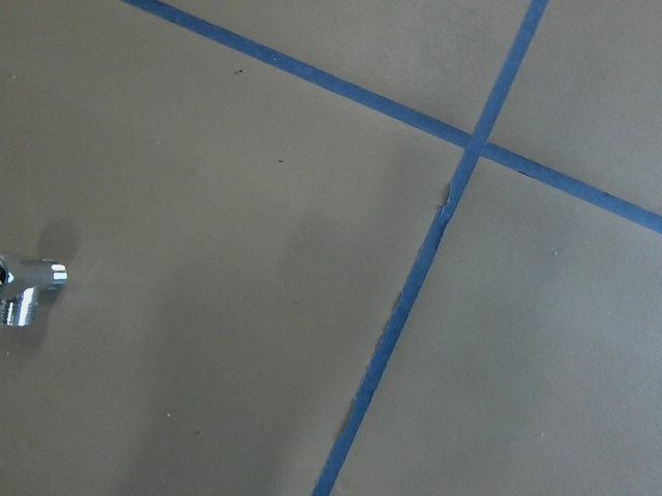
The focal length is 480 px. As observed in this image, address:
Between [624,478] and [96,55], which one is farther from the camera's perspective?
[96,55]

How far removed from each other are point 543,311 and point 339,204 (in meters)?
0.14

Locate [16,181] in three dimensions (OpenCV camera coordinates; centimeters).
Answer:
(-20.5, -4.2, 30.8)

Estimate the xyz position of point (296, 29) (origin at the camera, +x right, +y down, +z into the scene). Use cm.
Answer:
(-2.3, -14.1, 31.1)

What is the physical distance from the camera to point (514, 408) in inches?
11.58

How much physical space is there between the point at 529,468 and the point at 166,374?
231 millimetres

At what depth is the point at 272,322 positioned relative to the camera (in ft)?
0.98

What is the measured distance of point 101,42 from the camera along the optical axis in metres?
0.31

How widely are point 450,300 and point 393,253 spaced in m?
0.05

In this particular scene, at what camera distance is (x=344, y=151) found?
0.30m

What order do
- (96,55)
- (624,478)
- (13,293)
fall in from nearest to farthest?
(13,293), (624,478), (96,55)

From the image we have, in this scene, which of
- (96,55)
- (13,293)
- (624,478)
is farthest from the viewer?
(96,55)

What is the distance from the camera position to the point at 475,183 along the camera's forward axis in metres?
0.30

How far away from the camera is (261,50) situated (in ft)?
1.02

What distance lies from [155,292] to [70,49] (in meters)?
0.17

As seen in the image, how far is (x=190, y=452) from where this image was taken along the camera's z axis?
0.30 m

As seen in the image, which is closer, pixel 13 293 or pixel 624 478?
pixel 13 293

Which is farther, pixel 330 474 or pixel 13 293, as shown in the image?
pixel 330 474

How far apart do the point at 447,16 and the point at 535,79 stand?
0.07m

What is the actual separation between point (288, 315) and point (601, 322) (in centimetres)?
19.5

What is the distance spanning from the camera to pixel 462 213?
30.2 centimetres

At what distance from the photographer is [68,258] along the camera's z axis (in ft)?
1.00

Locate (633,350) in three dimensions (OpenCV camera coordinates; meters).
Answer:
(0.186, 0.065, 0.295)
